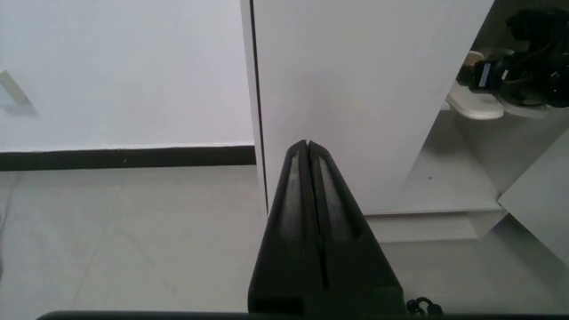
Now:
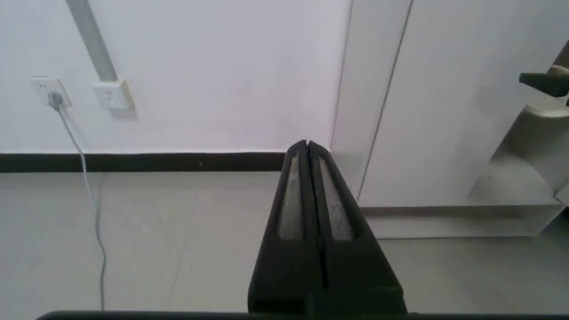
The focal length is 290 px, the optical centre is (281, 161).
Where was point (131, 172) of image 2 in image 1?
[46, 170]
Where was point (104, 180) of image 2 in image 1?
[17, 180]
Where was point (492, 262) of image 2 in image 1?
[429, 272]
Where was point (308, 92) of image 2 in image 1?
[218, 81]
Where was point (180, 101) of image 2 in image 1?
[77, 95]
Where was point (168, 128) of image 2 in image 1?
[73, 124]
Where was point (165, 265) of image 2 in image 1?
[66, 276]
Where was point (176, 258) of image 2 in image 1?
[78, 268]
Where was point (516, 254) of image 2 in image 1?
[459, 262]
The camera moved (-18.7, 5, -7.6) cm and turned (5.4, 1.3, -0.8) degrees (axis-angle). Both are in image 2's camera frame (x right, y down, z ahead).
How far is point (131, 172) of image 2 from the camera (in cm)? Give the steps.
Same point in image 1: (46, 170)
Lens distortion: small
Corrected for the turn = (46, 170) rotated by (-5.4, -1.3, 0.8) degrees = (33, 195)
Disparity in x = 33 − 131 = -98 px
Pixels from centre = 33 − 281 = -248 px
Depth = (focal length × move right − pixels from centre × move ahead) ÷ disparity = (290 × (-18.7) − (-248) × (-7.6)) ÷ (-98) = (-5423 − 1884.8) ÷ (-98) = -7307.8 ÷ (-98) = 74.6 cm
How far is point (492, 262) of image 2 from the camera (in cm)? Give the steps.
Same point in image 1: (429, 272)
Lens distortion: too large to triangulate
Depth ≈ 61.1 cm
